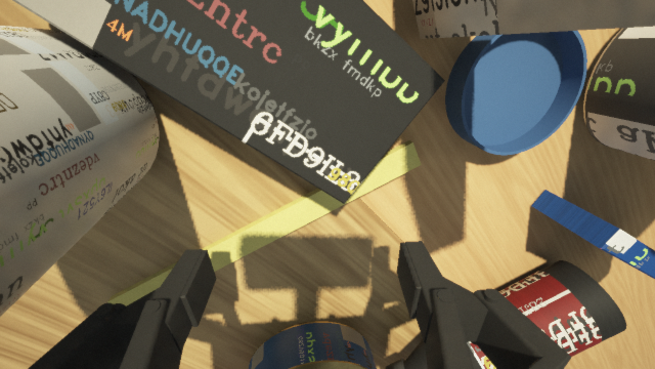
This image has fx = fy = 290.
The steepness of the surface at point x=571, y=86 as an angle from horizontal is 89°.
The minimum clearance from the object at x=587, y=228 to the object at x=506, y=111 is 44 mm.
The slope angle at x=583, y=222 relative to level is 90°.
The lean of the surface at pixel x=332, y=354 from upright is 0°.
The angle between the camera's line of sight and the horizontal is 63°.
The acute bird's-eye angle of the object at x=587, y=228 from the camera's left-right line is 29°.
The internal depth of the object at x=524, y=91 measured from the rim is 11 mm.
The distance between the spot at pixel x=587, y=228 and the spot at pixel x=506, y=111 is 73 mm.
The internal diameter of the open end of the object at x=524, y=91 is 58 mm.
